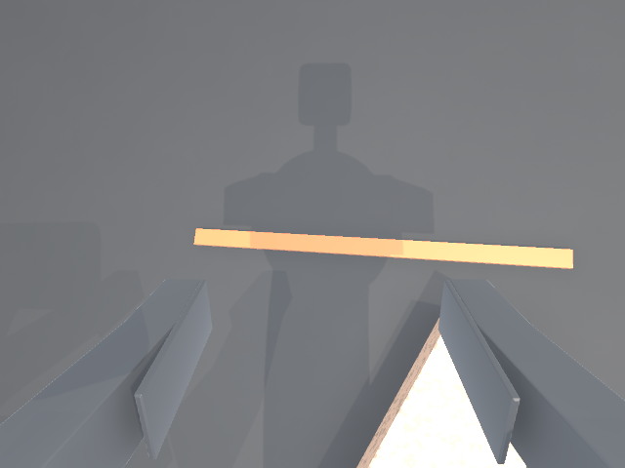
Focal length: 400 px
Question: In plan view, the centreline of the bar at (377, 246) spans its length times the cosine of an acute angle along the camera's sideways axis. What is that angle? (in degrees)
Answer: About 5°

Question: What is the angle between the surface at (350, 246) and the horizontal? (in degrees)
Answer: About 0°

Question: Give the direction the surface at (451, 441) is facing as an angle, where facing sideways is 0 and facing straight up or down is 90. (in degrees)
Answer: About 90°

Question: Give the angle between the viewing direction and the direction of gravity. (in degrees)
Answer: About 16°

